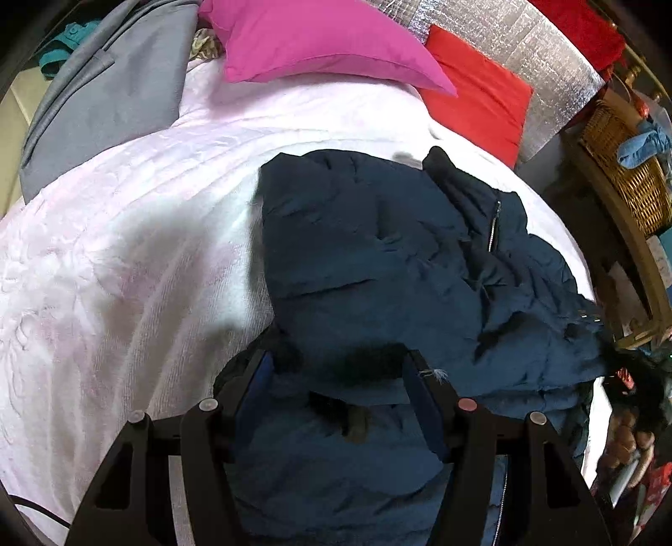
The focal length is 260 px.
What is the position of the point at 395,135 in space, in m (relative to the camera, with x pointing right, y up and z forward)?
(0.093, 0.235, 0.341)

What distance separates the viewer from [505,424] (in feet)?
0.21

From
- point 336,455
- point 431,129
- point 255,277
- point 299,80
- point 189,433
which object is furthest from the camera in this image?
point 431,129

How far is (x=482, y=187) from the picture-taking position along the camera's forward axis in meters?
0.25

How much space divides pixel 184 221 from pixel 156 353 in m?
0.10

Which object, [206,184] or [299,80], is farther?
[299,80]

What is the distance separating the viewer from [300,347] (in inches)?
4.77

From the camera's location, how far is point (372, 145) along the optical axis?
1.021 ft

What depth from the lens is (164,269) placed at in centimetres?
15.2

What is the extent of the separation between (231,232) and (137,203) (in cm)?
10.4

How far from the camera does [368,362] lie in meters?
0.12

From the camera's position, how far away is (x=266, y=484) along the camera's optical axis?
0.354ft

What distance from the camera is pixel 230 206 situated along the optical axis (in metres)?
0.19

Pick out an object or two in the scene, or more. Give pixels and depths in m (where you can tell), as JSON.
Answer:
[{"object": "navy padded jacket", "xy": [378, 261], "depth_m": 0.137}, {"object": "grey garment", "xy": [105, 92]}, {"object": "silver headboard", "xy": [504, 33]}, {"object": "red pillow", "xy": [479, 100], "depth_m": 0.491}, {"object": "pale pink cover", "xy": [125, 251], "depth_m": 0.149}, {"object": "magenta pillow", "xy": [328, 42]}]

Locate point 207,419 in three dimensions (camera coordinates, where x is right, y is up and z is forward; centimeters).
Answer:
(-4.0, -4.1, 6.6)

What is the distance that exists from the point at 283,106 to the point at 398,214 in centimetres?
25.5

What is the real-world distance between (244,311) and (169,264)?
2.61 inches

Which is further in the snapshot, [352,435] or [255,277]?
[255,277]
